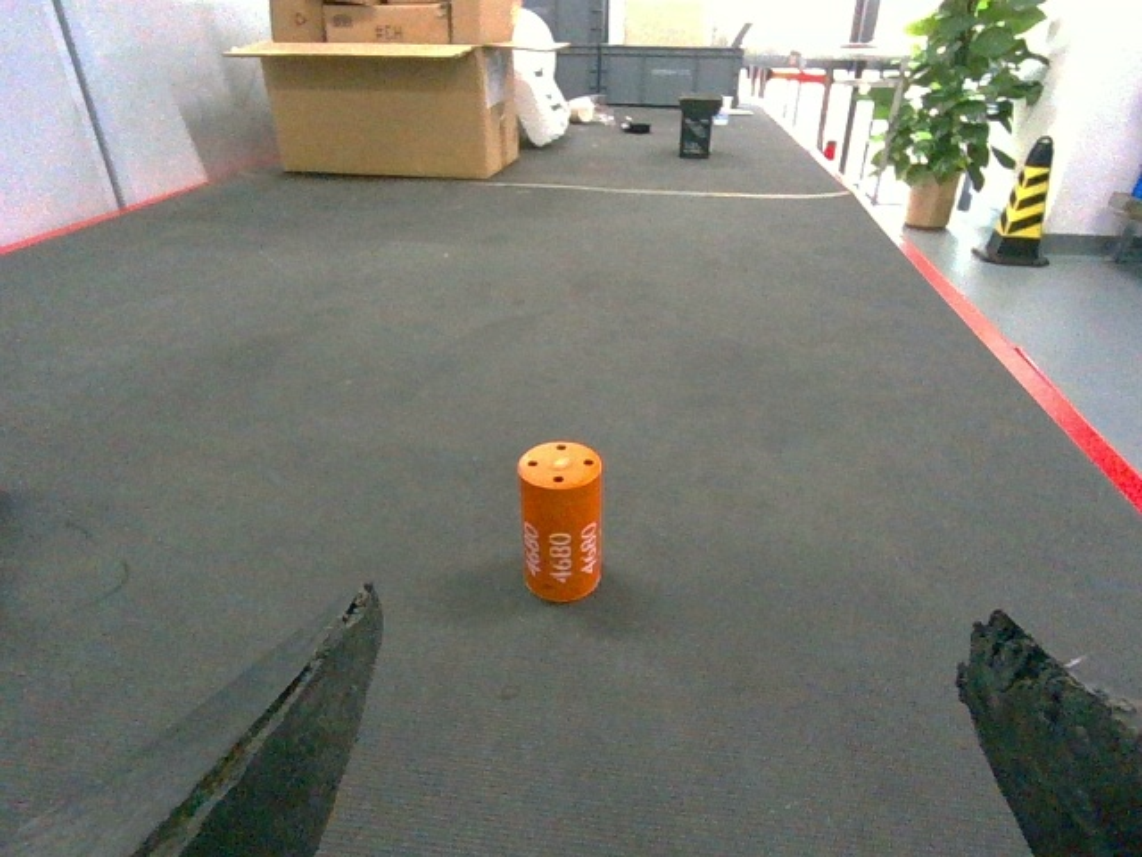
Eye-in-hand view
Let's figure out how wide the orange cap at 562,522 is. About 4.4 cm.
